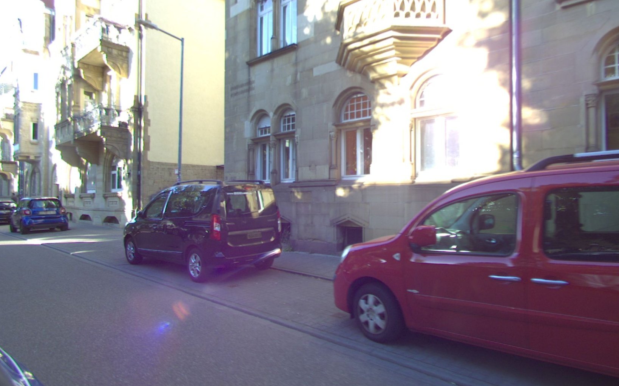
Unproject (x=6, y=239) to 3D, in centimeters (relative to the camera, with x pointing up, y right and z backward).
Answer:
(-179, -1204, -1541)

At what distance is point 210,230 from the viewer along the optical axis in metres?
6.50

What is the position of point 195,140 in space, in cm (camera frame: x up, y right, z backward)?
(250, -558, -1863)

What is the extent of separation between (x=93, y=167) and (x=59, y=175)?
20.6 ft

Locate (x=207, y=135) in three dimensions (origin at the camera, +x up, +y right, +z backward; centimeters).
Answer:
(282, -511, -1912)

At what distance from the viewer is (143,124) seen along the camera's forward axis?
16.8 meters

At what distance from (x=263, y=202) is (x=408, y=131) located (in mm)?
3295

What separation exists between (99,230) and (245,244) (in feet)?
45.6

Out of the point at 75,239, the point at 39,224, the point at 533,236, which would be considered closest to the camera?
the point at 533,236

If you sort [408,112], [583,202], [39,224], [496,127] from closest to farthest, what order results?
[583,202] < [496,127] < [408,112] < [39,224]

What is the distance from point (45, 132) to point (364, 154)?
2733 cm

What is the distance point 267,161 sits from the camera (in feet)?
36.3

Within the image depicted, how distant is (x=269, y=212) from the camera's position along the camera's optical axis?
23.6 ft

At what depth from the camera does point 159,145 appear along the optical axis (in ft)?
56.8

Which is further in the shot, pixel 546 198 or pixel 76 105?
pixel 76 105

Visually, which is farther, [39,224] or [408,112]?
[39,224]

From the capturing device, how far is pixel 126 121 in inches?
681

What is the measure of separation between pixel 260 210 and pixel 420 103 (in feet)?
13.2

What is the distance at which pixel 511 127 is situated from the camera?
6359 mm

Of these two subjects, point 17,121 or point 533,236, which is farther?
point 17,121

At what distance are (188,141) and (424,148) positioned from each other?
1335cm

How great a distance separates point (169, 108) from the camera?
696 inches

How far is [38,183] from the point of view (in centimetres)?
2865
